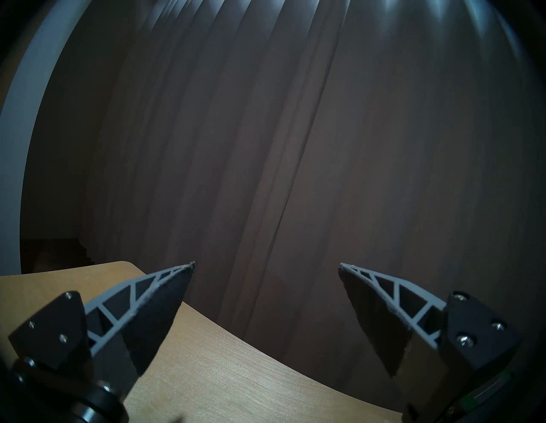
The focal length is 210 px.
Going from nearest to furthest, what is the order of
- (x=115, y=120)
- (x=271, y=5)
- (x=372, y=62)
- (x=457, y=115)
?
(x=457, y=115) → (x=372, y=62) → (x=271, y=5) → (x=115, y=120)

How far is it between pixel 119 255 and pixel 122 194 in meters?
0.400

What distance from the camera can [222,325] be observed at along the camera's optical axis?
0.931 m

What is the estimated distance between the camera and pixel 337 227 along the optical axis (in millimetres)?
746

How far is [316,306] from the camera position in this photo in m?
0.765

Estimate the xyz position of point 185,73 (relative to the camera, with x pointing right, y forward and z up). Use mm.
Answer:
(-474, 1071, 775)

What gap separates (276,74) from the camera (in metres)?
0.872

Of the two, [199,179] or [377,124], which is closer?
[377,124]

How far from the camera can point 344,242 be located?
0.731 meters

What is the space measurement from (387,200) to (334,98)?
44.2 cm

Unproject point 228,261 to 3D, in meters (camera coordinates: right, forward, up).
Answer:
(-0.187, 0.929, -0.232)

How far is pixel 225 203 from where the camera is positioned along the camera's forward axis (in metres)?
0.943

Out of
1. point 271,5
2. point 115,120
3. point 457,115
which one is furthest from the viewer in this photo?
point 115,120

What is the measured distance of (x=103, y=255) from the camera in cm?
133.8

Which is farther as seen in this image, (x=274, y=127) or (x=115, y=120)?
(x=115, y=120)

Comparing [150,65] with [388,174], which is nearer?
[388,174]

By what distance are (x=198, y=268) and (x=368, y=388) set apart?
0.899 meters

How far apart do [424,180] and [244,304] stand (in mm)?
843

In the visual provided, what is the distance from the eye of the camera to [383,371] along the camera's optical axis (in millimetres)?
656

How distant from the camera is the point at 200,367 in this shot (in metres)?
0.221

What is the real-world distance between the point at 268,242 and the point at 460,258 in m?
0.682

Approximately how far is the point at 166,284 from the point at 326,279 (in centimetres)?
75.2

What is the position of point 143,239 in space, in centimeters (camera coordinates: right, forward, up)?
(-74.2, 115.5, -17.1)
